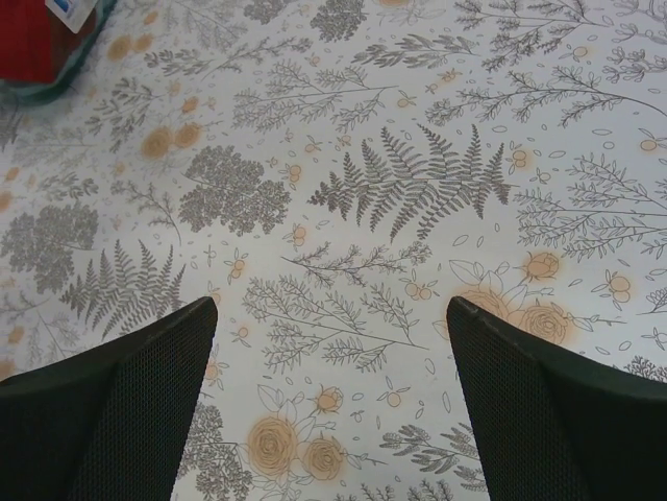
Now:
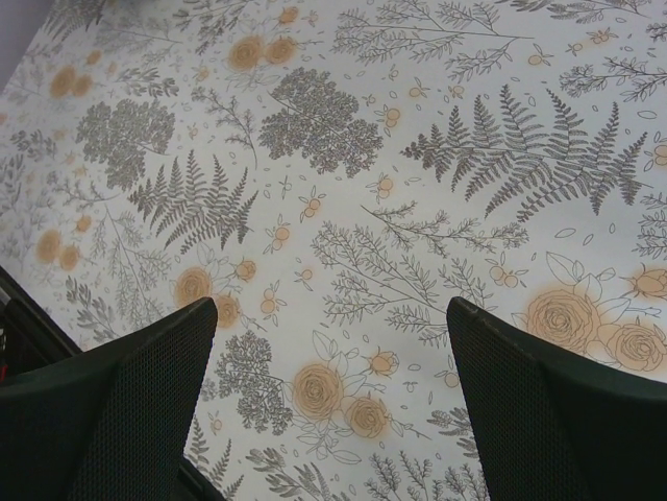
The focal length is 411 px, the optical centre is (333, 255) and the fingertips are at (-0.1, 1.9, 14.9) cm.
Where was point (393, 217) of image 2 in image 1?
[312, 260]
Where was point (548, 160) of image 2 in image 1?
[432, 181]
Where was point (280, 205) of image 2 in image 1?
[208, 272]
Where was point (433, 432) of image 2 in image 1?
[387, 456]
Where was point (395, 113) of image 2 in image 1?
[296, 168]
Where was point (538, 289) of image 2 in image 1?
[449, 295]
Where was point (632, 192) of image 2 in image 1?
[504, 194]
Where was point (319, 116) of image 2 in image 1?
[230, 185]
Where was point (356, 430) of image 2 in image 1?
[316, 475]
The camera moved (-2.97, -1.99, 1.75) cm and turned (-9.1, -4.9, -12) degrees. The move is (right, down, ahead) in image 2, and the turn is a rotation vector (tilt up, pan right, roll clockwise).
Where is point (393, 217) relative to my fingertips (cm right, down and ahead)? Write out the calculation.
Match in image 1: (312, 260)
Lens distortion: small
Without the rotation = (312, 260) rotated by (9.1, 4.9, 12) degrees = (353, 194)
Parallax in x = 353 - 393 = -40 px
Pixels from centre = 353 - 333 = 20 px
Depth = (focal length · move right - pixels from centre · move ahead) / parallax = (411 · (-2.97) - 20 · 1.75) / (-40) = (-1220.67 - 35) / (-40) = -1255.67 / (-40) = 31.4 cm
Right of the camera = (x - centre x) · depth / focal length = (393 - 333) · 31.4 / 411 = 4.6 cm
Down from the camera = (y - centre y) · depth / focal length = (217 - 255) · 31.4 / 411 = -2.9 cm
From the fingertips = (right, down, depth) - fingertips = (4.6, -2.9, 31.4) - (-0.1, 1.9, 14.9) = (4.7, -4.8, 16.5) cm
Between the fingers? no
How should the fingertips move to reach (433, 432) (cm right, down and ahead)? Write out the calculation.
Match in image 1: (387, 456)
Lens distortion: small
Without the rotation = (387, 456) rotated by (9.1, 4.9, 12) degrees = (384, 392)
Parallax in x = 384 - 433 = -49 px
Pixels from centre = 384 - 333 = 51 px
Depth = (focal length · move right - pixels from centre · move ahead) / parallax = (411 · (-2.97) - 51 · 1.75) / (-49) = (-1220.67 - 89.25) / (-49) = -1309.92 / (-49) = 26.7 cm
Right of the camera = (x - centre x) · depth / focal length = (433 - 333) · 26.7 / 411 = 6.5 cm
Down from the camera = (y - centre y) · depth / focal length = (432 - 255) · 26.7 / 411 = 11.5 cm
From the fingertips = (right, down, depth) - fingertips = (6.5, 11.5, 26.7) - (-0.1, 1.9, 14.9) = (6.6, 9.6, 11.8) cm
Between the fingers? no
